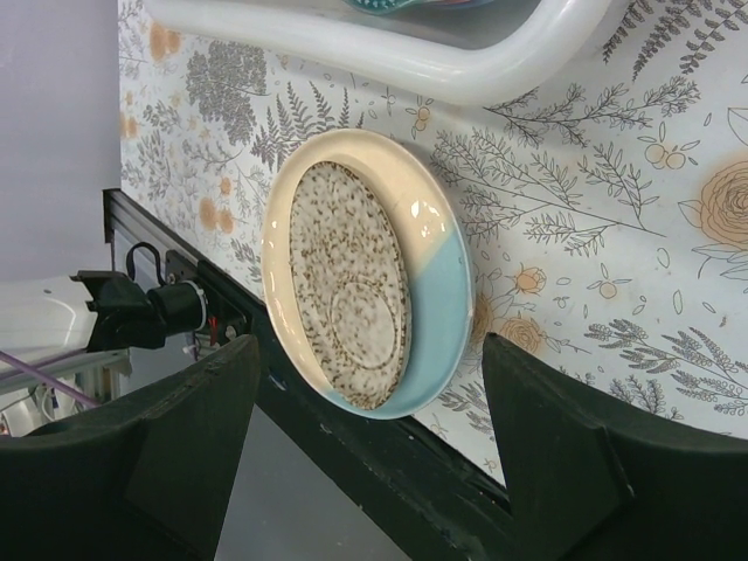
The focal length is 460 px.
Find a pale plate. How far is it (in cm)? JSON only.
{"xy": [409, 193], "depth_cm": 28.4}
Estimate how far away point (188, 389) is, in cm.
9.5
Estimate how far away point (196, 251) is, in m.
0.582
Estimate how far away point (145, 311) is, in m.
0.499
